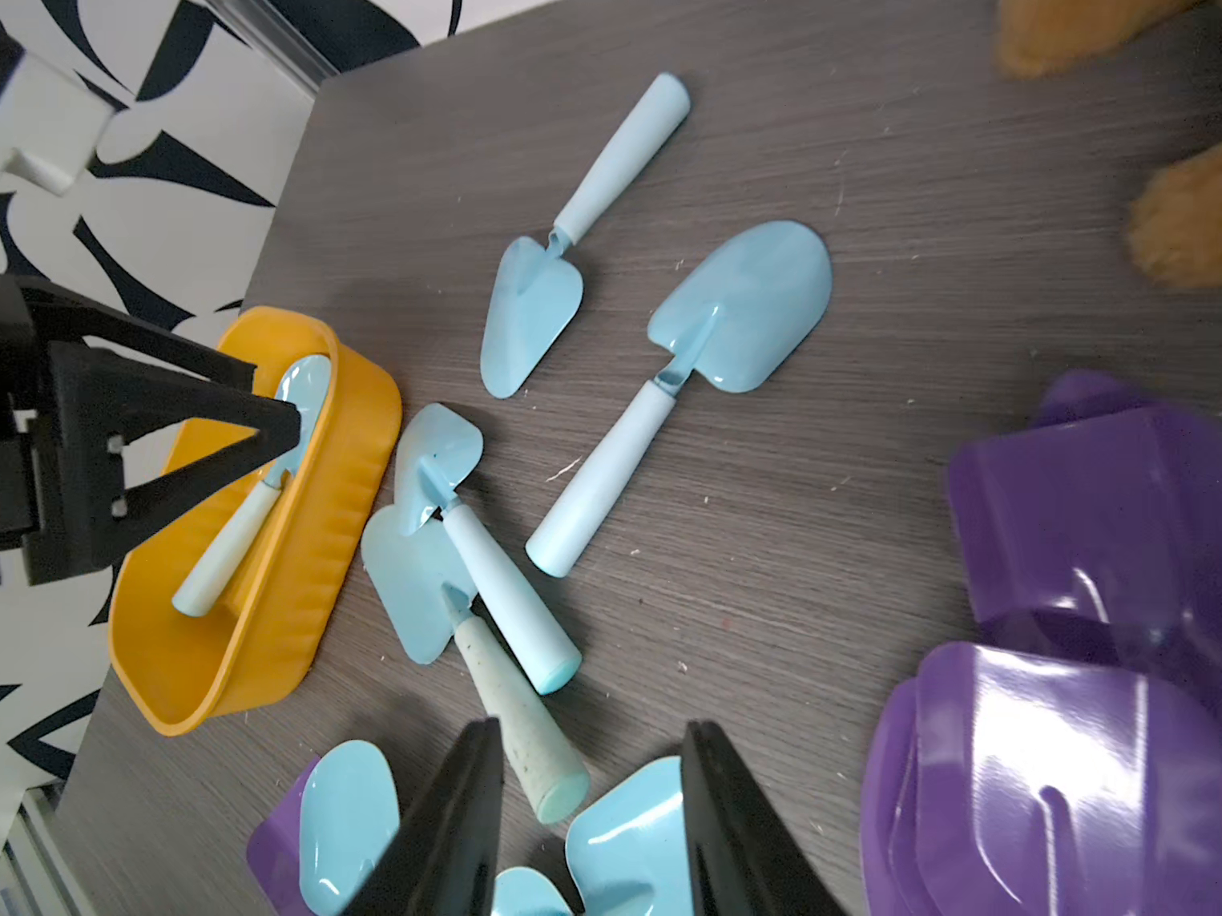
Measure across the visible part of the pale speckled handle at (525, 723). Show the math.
True size: about 10.5 cm
Edge pixels: (470, 613), (572, 815)
Size in the image = sqrt((572 - 470)^2 + (815 - 613)^2) = 226 px
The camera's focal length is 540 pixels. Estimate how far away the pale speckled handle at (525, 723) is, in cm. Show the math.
Distance from the camera = focal length * true size / size in the image = 540 * 10.5 / 226 = 25.1 cm
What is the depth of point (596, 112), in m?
0.364
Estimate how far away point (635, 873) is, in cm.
22.2
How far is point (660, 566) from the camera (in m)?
0.257
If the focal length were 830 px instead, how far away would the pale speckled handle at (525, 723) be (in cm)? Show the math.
Distance from the camera = focal length * true size / size in the image = 830 * 10.5 / 226 = 38.6 cm
